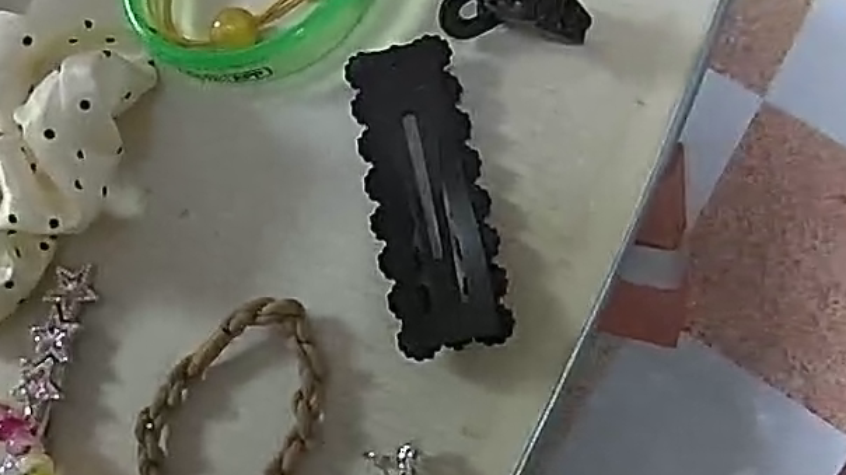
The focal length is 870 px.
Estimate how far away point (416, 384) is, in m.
0.215
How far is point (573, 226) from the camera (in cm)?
21.1
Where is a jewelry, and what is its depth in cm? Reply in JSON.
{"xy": [279, 314], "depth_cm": 21.5}
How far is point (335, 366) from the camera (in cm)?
21.9
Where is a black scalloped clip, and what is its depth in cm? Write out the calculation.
Location: (427, 201)
Edge pixels: (373, 209), (481, 185)
Size in the image = √((481 - 373)² + (209 - 185)²) = 111 px
Real size ≈ 2.8 cm
Depth = focal length · real size / size in the image = 870 · 2.8 / 111 = 21.9 cm
